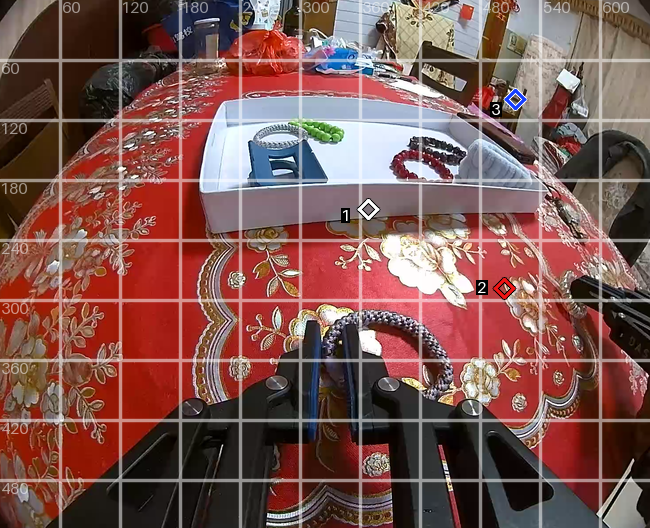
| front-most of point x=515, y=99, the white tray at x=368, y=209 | the white tray at x=368, y=209 |
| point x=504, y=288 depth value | 164 mm |
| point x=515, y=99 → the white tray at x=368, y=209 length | 3634 mm |
